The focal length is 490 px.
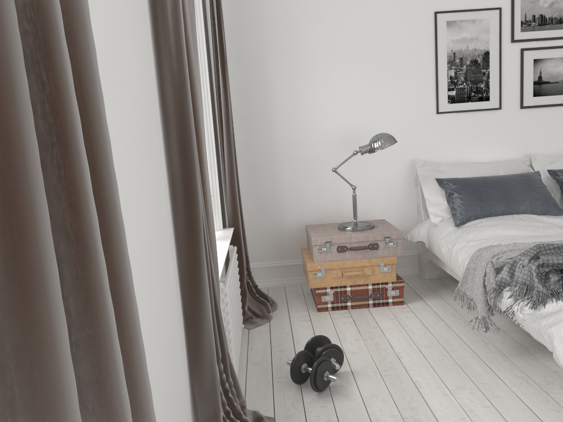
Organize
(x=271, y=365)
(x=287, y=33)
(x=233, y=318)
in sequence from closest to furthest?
(x=233, y=318)
(x=271, y=365)
(x=287, y=33)

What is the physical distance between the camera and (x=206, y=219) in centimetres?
193

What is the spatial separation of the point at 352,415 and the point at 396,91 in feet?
8.83

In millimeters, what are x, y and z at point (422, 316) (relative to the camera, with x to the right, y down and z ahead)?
(964, 720, 3334)

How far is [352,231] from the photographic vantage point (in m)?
3.57

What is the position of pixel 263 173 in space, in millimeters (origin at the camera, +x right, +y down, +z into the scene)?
(-154, -315, 4075)

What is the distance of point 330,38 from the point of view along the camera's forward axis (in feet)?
12.9

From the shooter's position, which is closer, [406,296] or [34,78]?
[34,78]

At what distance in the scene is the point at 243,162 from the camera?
4.05m

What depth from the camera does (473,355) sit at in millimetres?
2734

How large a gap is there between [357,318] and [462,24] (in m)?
2.51

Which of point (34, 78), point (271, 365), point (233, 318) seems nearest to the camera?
point (34, 78)

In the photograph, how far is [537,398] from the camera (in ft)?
7.47

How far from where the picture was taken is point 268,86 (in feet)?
13.0

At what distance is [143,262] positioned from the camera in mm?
1241

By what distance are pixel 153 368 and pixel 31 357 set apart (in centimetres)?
98

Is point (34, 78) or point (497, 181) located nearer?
point (34, 78)

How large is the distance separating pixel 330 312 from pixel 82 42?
323cm

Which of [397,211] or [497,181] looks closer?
[497,181]

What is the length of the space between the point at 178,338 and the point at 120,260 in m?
1.19

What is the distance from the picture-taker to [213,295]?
193cm

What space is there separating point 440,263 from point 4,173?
145 inches

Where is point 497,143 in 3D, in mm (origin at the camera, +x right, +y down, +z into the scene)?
(1830, -570, 4123)
